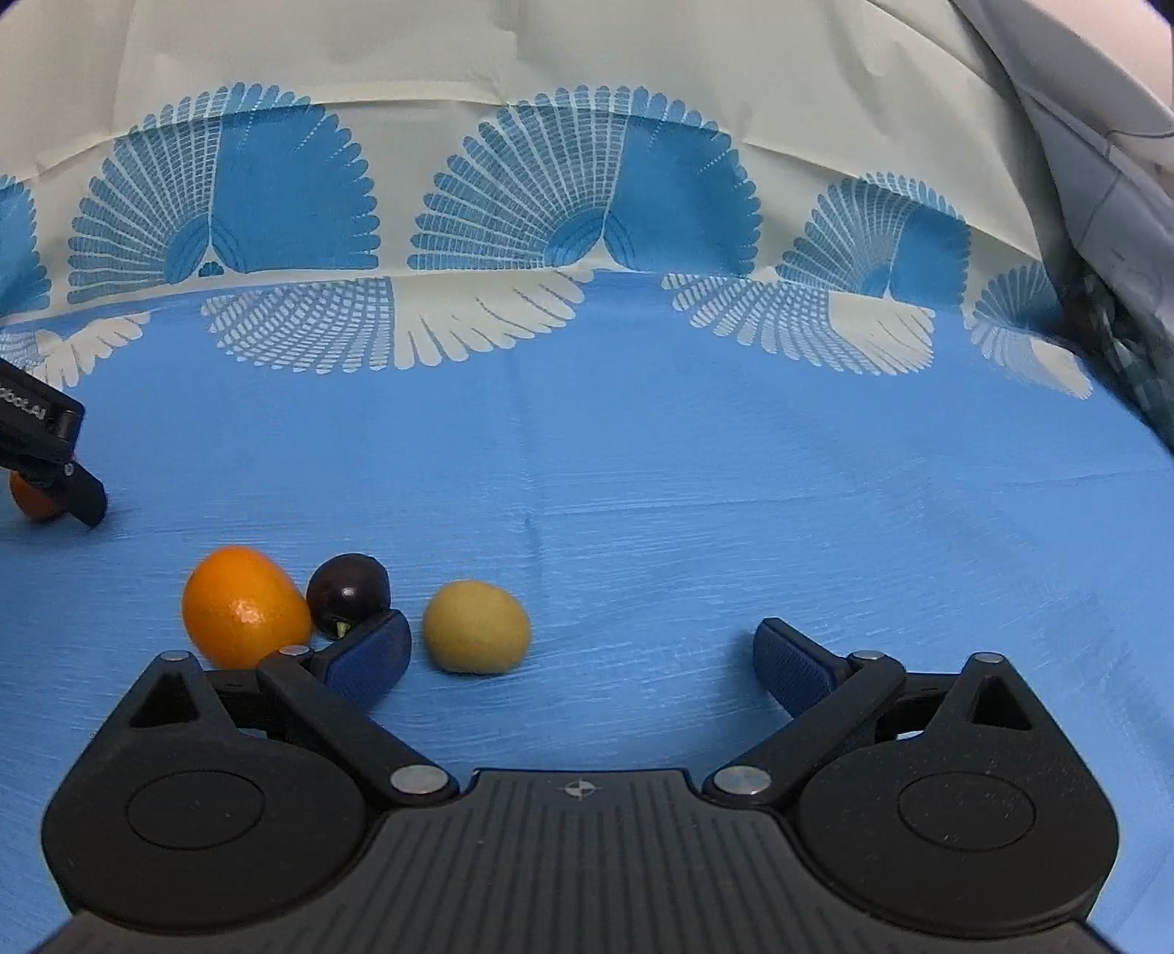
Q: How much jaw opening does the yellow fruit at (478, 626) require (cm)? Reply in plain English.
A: The yellow fruit at (478, 626) is roughly 2.8 centimeters across.
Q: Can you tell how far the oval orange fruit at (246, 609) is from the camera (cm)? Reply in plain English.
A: Relative to the camera, the oval orange fruit at (246, 609) sits at a depth of 11.5 centimeters.
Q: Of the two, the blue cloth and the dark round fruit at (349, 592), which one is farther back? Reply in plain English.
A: Of the blue cloth and the dark round fruit at (349, 592), the one sitting further away is the blue cloth.
